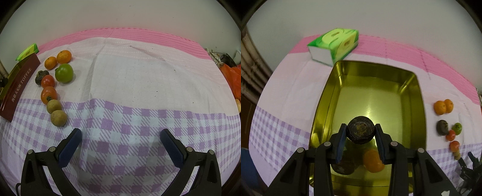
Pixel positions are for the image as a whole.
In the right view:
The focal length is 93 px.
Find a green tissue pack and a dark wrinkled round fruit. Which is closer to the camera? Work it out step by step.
Green tissue pack: at (334, 45), depth ≈ 18.4 cm
Dark wrinkled round fruit: at (360, 129), depth ≈ 10.6 cm
Compare the depths: 10.6 < 18.4
Closer to the camera: dark wrinkled round fruit
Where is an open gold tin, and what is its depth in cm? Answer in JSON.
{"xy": [411, 84], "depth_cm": 19.0}
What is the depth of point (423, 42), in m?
0.268
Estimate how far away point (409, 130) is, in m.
0.169
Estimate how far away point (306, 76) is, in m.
0.215
